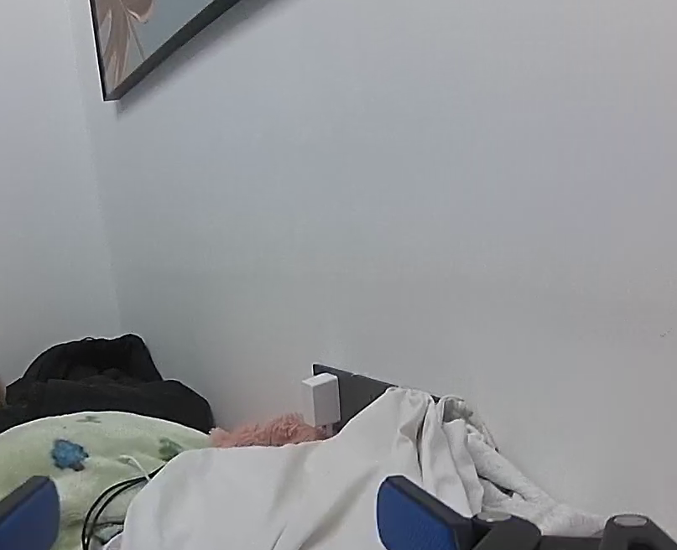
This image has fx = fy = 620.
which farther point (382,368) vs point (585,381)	point (382,368)
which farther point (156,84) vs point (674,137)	point (156,84)
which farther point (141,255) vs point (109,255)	point (109,255)
